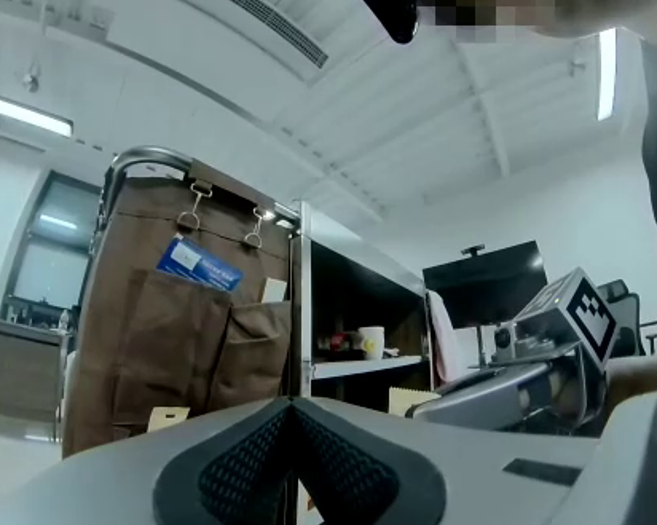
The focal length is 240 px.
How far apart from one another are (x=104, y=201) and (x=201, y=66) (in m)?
1.81

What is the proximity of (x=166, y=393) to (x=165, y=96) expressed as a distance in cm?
240.5

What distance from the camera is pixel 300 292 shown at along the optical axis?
40.1 cm

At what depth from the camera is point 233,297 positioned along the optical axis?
0.32 m

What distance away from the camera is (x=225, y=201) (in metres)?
0.34

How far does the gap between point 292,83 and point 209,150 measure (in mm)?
1190

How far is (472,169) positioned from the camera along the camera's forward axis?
3.09m

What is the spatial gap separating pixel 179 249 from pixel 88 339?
153 millimetres

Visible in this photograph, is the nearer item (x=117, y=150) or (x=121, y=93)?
(x=121, y=93)

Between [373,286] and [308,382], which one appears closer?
[308,382]

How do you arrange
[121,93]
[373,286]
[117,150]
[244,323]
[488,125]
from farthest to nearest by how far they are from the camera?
1. [488,125]
2. [117,150]
3. [121,93]
4. [373,286]
5. [244,323]

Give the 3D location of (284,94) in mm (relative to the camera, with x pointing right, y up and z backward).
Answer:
(-321, 1372, -1734)

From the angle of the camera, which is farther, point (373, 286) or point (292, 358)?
point (373, 286)

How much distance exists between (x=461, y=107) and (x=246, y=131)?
221.3cm

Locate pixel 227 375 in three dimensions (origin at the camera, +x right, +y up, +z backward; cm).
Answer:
(-12.3, -14.1, -26.2)

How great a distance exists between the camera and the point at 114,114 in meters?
1.53

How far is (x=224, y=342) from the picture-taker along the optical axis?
26.0cm

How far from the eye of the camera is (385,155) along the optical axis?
9.566 feet

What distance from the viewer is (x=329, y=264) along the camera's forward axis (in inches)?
22.01

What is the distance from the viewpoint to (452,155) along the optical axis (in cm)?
286.1

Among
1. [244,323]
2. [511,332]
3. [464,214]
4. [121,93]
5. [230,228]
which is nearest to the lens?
[511,332]

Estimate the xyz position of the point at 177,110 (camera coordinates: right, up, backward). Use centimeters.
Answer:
(-131.2, 140.9, -173.4)

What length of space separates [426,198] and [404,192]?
0.42 meters
